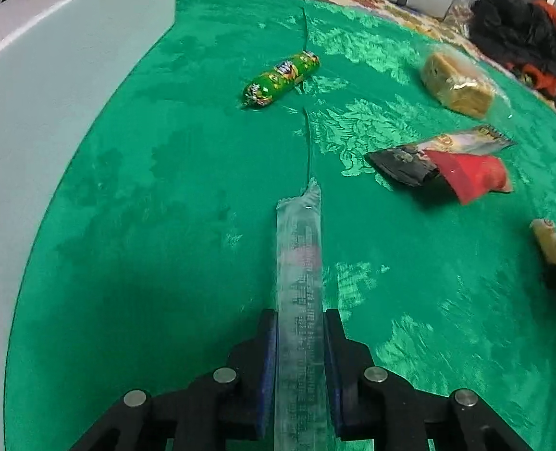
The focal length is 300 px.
Not the pixel distance, the real one: how far is the worktop at (151,182) from pixel (395,255) (m)? Approx. 0.146 meters.
distance camera the green sausage-shaped snack tube at (280,78)
[m] Approx. 0.204 meters.
Going by depth from the camera, is pixel (395,255) the nearer one relative to pixel (355,399)? Reply YES or NO. NO.
Calculate the distance from the green sausage-shaped snack tube at (280,78) to pixel (485,319). [m] Approx. 0.217 meters.
Give me the range from the camera to pixel (305,38). [m] Approx. 0.302 meters.
camera to the worktop at (151,182) distance pls
[m] Approx. 0.161 meters.
